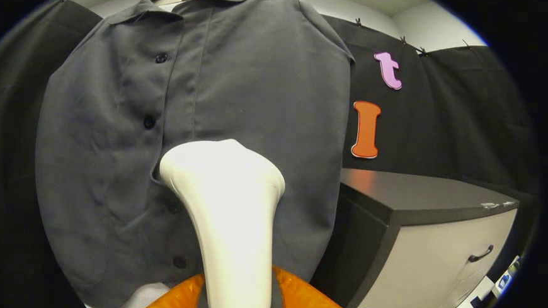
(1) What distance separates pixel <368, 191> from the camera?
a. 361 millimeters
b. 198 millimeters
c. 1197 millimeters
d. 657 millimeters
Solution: b. 198 millimeters
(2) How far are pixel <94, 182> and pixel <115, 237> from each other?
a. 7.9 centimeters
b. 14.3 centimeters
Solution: a. 7.9 centimeters
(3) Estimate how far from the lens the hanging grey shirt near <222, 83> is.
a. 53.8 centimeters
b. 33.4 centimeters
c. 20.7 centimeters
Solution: c. 20.7 centimeters
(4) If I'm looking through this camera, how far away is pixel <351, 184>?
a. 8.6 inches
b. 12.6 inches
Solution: a. 8.6 inches
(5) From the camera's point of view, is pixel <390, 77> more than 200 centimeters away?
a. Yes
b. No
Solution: b. No
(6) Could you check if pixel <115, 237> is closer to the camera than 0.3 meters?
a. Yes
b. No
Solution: a. Yes
